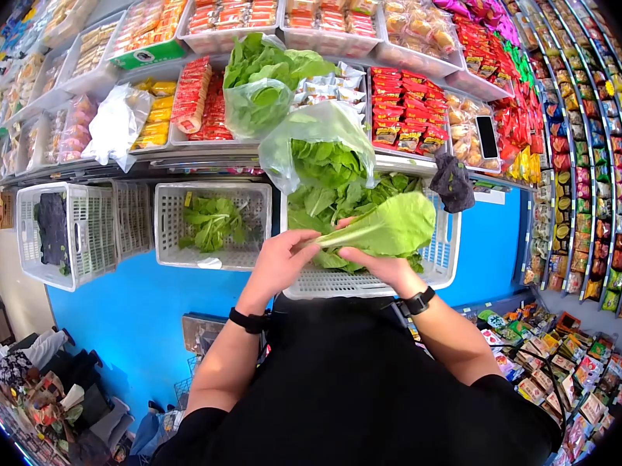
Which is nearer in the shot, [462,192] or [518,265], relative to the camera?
[462,192]

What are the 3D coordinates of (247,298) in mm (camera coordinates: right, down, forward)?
(-111, 117, 402)

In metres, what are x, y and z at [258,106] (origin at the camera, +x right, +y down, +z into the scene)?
(-0.116, -0.280, 0.467)

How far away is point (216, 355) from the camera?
0.356 m

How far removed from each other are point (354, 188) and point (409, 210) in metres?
0.504

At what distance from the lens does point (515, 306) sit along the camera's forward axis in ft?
6.076

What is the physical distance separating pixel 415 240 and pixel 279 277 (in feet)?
0.764

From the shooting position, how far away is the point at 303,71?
46.1 cm

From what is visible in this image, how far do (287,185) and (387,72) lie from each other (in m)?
0.513

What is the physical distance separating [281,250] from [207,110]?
553mm

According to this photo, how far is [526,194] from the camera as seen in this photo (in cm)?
169.1

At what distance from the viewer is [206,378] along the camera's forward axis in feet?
1.103

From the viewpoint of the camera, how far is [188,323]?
4.595ft

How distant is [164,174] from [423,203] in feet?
4.163

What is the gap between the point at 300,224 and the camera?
877 mm

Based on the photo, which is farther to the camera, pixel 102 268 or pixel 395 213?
pixel 102 268

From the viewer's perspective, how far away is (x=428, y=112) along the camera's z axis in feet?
2.107

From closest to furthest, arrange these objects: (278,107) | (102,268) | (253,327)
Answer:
(253,327)
(278,107)
(102,268)

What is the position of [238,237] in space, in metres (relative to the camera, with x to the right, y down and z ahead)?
(-0.366, 0.025, 1.165)

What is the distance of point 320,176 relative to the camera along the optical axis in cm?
57.7

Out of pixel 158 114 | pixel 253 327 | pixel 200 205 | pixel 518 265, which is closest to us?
pixel 253 327

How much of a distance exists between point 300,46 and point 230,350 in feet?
2.629
